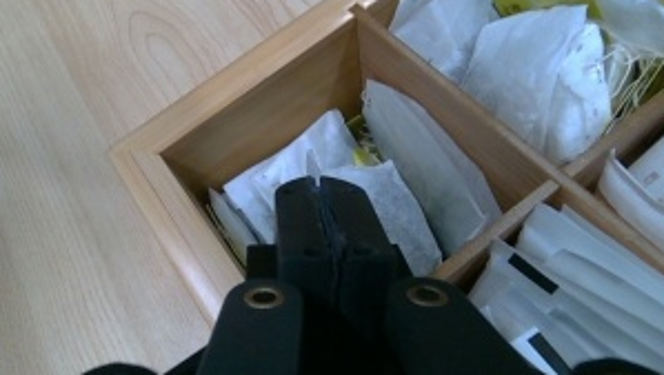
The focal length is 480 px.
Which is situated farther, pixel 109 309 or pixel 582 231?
pixel 109 309

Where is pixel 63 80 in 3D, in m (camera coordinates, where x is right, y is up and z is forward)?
(-0.141, 0.056, 0.238)

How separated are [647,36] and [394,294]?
10.1 cm

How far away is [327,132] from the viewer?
153 mm

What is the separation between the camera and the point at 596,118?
0.404 feet

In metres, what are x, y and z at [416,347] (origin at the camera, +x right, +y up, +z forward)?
(0.011, -0.020, 0.063)

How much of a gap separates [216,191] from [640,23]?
0.12m

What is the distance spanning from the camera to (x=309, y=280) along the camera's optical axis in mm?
76

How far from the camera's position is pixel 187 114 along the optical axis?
0.413 feet

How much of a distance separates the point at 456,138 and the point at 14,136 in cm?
21.6

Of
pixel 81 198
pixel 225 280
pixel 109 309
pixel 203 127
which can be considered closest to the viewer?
pixel 225 280

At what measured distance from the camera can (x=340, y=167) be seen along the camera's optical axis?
5.83 inches

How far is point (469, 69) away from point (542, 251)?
69 mm

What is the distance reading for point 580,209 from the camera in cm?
10.7

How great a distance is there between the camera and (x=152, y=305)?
183 millimetres

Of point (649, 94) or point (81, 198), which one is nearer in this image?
point (649, 94)

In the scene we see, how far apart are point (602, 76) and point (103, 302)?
0.18m

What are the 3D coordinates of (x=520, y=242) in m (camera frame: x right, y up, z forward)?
(0.039, -0.012, 0.105)

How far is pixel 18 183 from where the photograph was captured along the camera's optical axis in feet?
0.70

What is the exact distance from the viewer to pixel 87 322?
0.18m

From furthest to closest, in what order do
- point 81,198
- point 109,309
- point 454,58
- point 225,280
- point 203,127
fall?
1. point 81,198
2. point 109,309
3. point 454,58
4. point 203,127
5. point 225,280

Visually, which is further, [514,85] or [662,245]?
[514,85]

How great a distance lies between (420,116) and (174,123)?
0.07 meters
